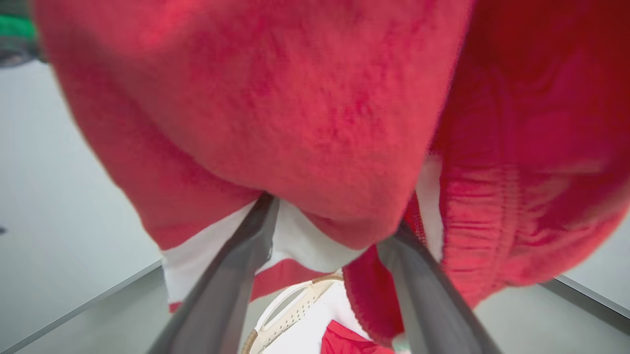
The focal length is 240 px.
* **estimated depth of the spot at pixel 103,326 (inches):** 19.5
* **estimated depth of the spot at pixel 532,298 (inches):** 21.2
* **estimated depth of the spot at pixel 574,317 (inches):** 19.6
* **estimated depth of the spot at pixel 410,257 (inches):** 2.8
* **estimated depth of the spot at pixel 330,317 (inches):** 17.1
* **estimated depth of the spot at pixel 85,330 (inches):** 19.1
